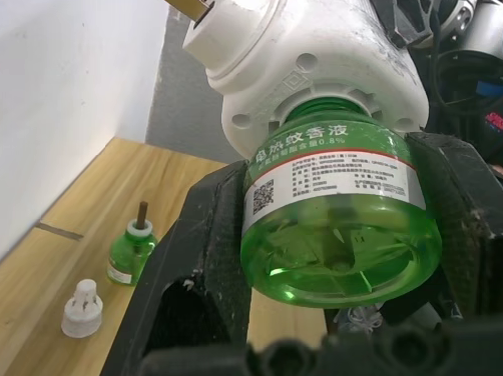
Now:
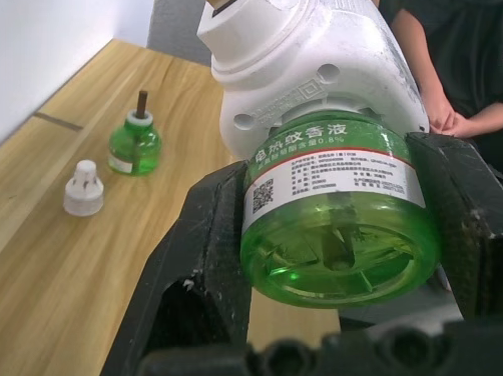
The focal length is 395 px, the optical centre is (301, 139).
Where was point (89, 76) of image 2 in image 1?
[90, 180]
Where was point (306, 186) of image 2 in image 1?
moved
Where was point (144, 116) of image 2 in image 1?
[144, 226]
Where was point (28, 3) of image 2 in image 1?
[37, 123]
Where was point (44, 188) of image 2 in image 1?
[43, 308]
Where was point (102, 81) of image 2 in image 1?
[103, 184]
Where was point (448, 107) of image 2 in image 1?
hidden
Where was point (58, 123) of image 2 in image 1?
[59, 233]
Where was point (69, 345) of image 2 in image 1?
out of view
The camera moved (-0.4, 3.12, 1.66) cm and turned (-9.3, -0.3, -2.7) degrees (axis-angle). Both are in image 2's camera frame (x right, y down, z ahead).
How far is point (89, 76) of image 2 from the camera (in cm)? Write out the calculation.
Match in image 1: (90, 180)
Lens distortion: small
Corrected for the turn = (90, 180) rotated by (9.3, 0.3, 2.7) degrees = (93, 106)
Disparity in y = 106 - 76 = 30 px
Pixels from centre = 106 - 139 = -33 px
Depth = (focal length * move down - pixels from centre * move ahead) / disparity = (395 * 3.12 - (-33) * 1.66) / 30 = (1232.4 - (-54.78)) / 30 = 1287.18 / 30 = 42.9 cm
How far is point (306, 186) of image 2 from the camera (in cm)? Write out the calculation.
Match in image 1: it moved, so can't triangulate
Estimated depth: about 7.4 cm
